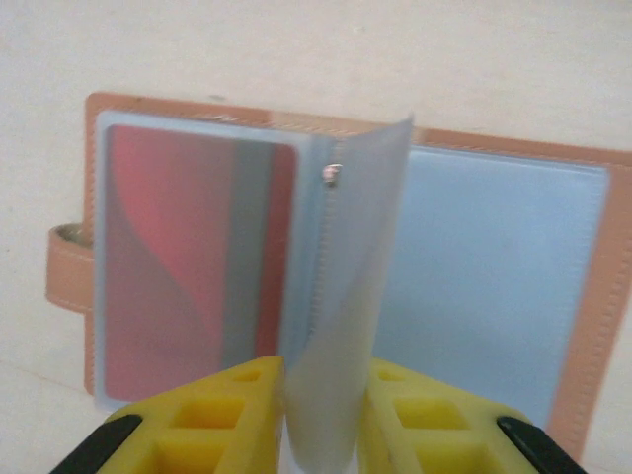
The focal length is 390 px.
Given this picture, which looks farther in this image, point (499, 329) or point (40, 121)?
point (40, 121)

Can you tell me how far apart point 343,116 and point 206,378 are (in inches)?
3.01

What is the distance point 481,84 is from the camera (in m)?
0.102

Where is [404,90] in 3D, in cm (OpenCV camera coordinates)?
(2.5, -4.0, 10.6)

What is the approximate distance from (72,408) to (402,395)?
0.135m

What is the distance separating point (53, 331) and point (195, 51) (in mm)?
110

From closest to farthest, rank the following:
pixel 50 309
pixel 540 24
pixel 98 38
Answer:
pixel 540 24, pixel 98 38, pixel 50 309

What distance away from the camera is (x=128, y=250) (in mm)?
115

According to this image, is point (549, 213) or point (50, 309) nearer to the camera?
point (549, 213)

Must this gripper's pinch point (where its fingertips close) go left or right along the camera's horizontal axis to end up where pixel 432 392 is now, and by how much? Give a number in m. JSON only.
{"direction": "right", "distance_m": 0.021}

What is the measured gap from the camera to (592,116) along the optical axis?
0.324 feet

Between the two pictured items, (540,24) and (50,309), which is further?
(50,309)

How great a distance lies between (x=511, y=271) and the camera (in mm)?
103

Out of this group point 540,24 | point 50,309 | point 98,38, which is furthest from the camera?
point 50,309

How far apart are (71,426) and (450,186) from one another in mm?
160

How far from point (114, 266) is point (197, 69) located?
64 millimetres

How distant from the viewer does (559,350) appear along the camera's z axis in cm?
10.5

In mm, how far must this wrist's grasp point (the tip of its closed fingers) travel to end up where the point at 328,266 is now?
28

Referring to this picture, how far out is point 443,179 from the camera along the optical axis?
0.103 m

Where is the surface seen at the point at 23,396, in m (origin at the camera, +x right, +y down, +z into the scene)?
(-0.112, 0.061, 0.148)

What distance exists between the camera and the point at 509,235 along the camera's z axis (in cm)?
10.2

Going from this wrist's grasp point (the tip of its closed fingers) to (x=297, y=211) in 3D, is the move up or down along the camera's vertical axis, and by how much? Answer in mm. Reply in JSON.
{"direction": "up", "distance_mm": 41}

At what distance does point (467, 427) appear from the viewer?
62 mm

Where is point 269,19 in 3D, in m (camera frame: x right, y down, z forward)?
(-0.013, -0.061, 0.109)

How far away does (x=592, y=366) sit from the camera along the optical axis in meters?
0.107

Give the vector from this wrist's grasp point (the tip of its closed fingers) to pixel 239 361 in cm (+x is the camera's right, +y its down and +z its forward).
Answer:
(-2.4, 0.4, 2.3)

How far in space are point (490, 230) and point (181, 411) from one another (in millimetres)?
85
